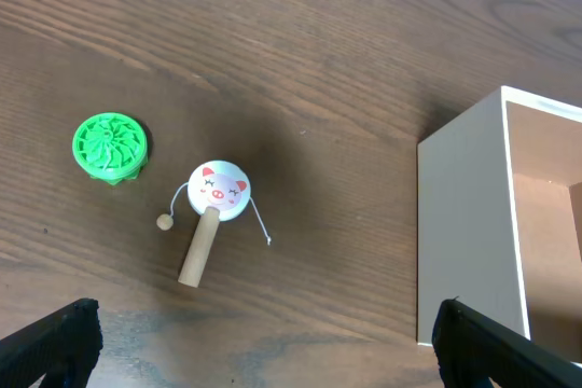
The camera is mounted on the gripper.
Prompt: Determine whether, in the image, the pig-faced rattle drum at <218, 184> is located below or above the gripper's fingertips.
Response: above

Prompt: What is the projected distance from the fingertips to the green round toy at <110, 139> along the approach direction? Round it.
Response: ~17 cm

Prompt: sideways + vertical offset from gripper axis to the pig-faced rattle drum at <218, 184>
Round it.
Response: 3 cm left, 4 cm down

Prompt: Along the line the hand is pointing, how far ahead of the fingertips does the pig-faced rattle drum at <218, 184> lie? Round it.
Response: ~18 cm

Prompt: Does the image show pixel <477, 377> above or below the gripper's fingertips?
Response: below

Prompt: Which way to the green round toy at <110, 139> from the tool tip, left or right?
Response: left

